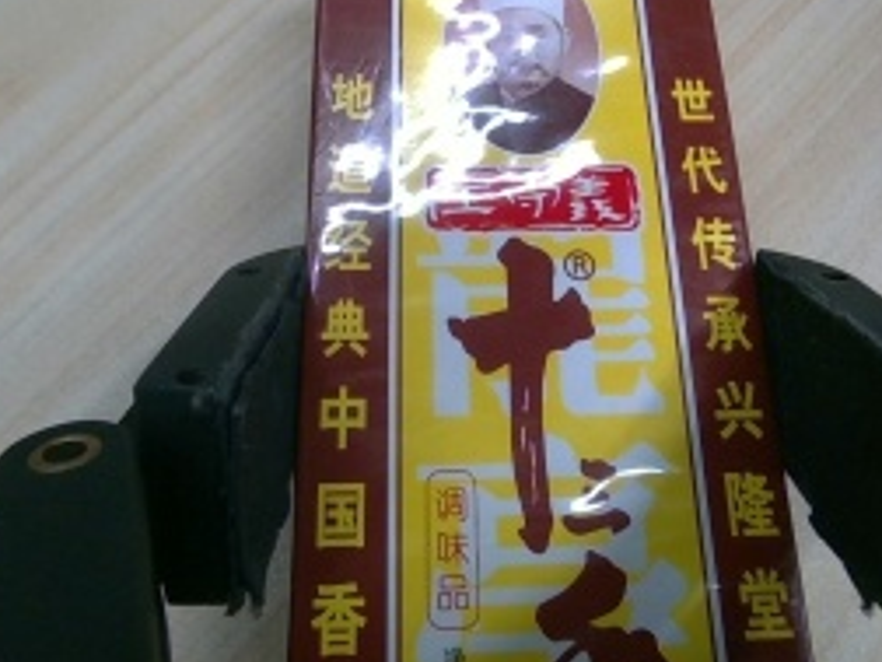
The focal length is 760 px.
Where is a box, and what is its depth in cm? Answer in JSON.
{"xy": [544, 516], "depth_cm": 7.6}
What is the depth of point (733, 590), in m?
0.075
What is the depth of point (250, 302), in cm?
7.8
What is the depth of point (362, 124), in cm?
9.0
